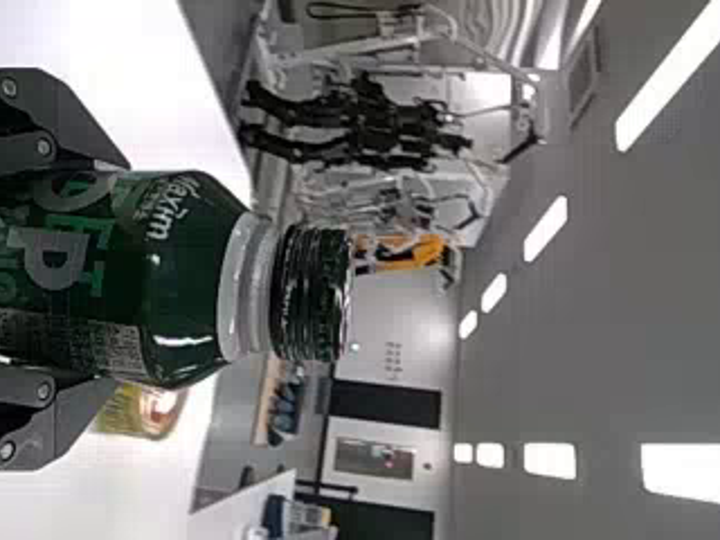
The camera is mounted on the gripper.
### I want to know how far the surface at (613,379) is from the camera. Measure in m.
3.83 m

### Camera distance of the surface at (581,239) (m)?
4.84 m

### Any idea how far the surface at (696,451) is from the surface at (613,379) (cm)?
110 cm

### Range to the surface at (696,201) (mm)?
3079 mm

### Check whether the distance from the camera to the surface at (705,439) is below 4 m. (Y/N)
Y

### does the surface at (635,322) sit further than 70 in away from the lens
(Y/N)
Y

